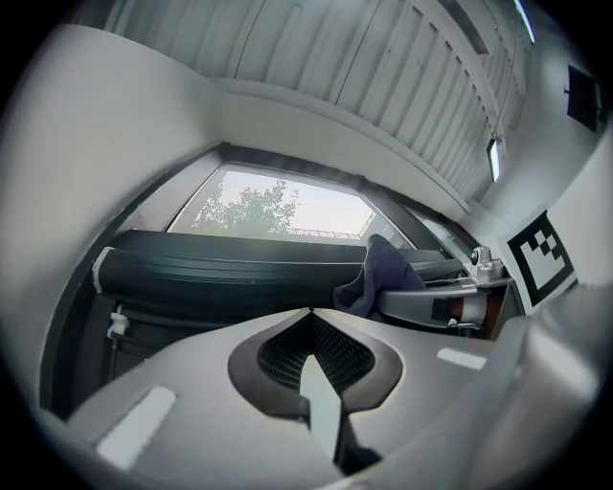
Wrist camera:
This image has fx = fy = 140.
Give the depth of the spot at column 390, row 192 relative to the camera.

116.5cm.

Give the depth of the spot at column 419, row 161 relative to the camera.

103.8cm.

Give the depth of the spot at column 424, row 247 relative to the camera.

54.5cm.

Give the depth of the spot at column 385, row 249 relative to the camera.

14.6cm.

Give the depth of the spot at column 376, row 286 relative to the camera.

14.3cm.

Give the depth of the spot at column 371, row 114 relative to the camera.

89.5cm.

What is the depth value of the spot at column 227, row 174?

66.3cm.

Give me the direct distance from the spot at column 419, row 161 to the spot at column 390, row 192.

43.4cm.

